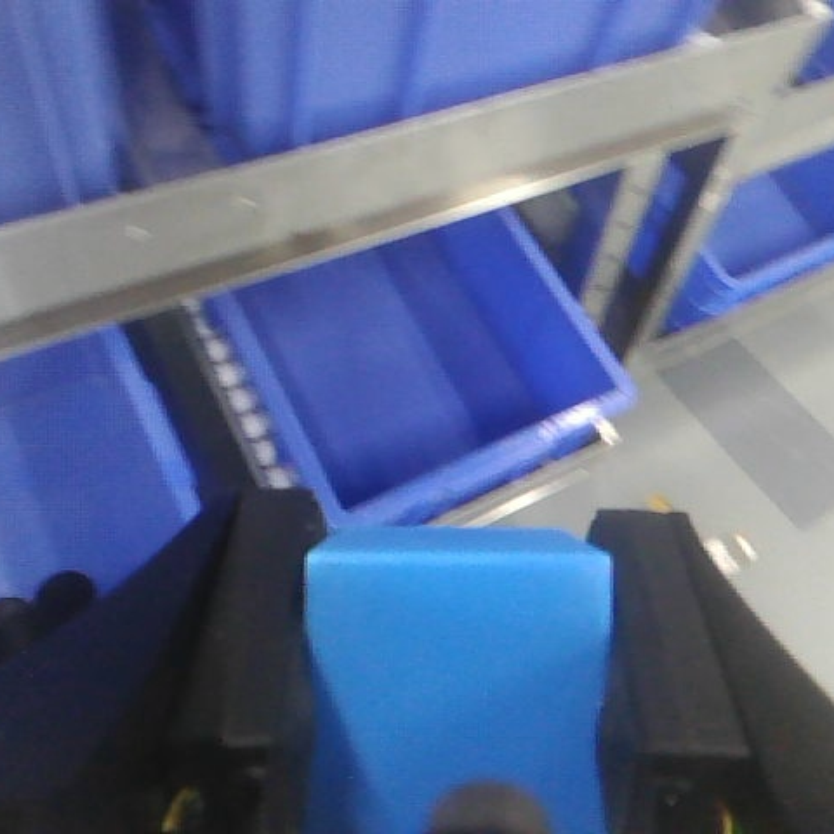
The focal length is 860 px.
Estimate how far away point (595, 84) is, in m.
0.571
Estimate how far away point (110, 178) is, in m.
0.455
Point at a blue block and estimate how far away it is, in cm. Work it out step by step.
Location: (459, 642)
Edges: (458, 530), (458, 784)
Apparent size = 784 − 530 = 254 px
Real size ≈ 3.0 cm
Depth = focal length × real size / apparent size = 860 × 3.0 / 254 = 10.2 cm
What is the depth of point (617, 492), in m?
1.425
